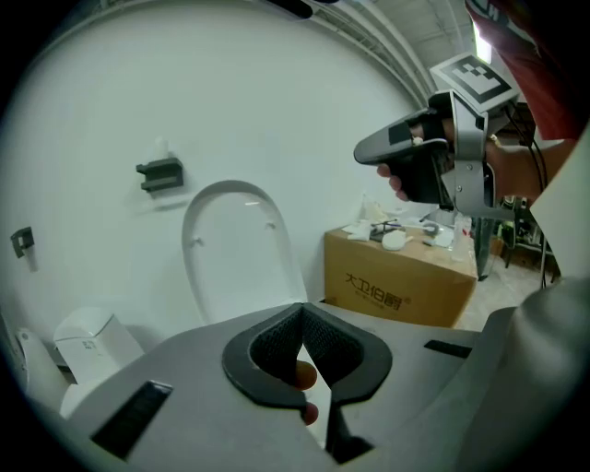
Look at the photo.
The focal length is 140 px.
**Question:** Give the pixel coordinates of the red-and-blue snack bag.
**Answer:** can't see any red-and-blue snack bag

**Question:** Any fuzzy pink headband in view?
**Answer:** no

